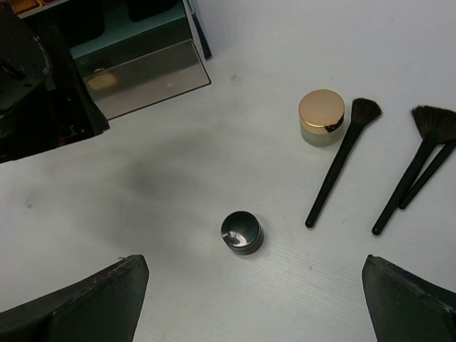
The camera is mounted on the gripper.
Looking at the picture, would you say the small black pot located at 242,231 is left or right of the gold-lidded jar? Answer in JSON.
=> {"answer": "left"}
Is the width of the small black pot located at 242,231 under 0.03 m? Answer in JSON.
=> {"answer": false}
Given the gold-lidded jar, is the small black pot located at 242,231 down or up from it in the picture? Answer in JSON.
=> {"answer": "down"}
